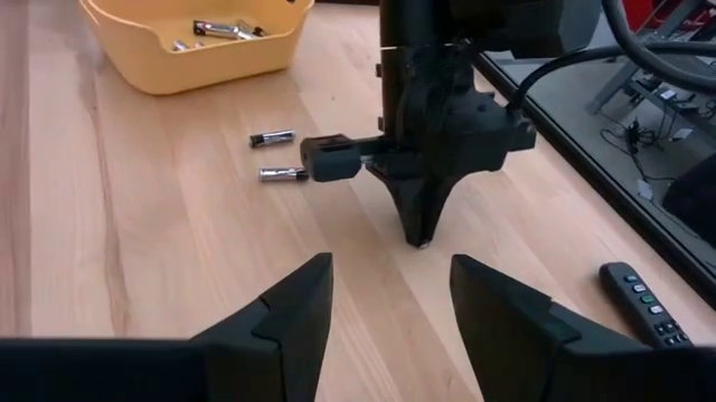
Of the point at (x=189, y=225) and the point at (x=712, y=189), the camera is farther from the point at (x=712, y=189).
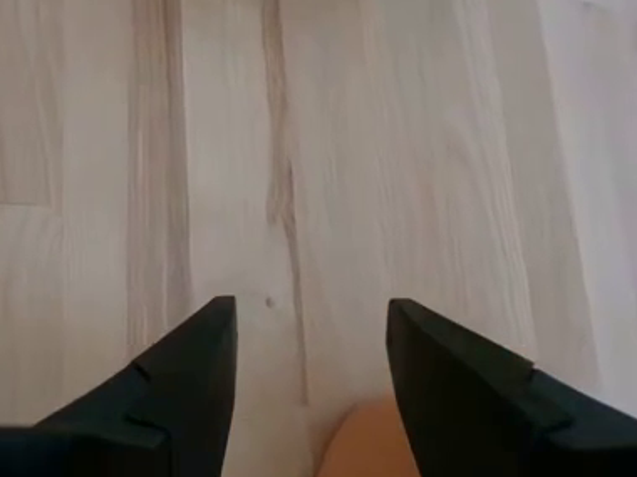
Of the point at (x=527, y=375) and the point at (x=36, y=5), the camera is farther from the point at (x=36, y=5).
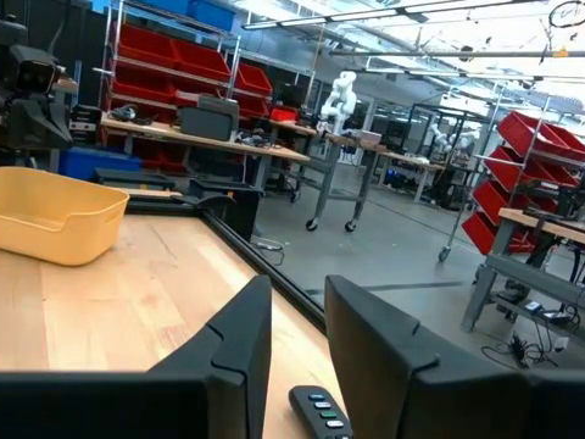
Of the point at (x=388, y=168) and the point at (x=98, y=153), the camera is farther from the point at (x=388, y=168).
